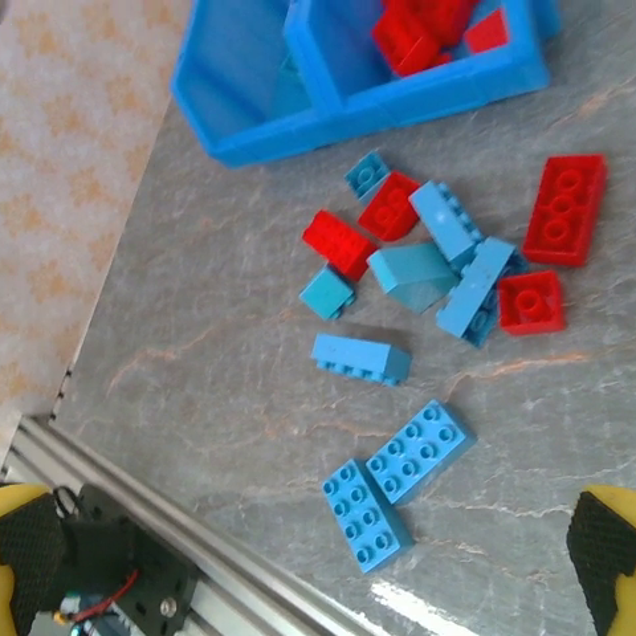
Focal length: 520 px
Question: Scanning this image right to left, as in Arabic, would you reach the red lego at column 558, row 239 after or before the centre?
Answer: Before.

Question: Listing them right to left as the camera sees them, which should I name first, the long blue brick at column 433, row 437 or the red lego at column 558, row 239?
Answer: The red lego.

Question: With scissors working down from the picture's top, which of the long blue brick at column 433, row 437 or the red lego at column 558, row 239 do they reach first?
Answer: The red lego.

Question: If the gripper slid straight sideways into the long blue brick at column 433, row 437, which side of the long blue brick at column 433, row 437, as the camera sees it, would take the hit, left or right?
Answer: Left.

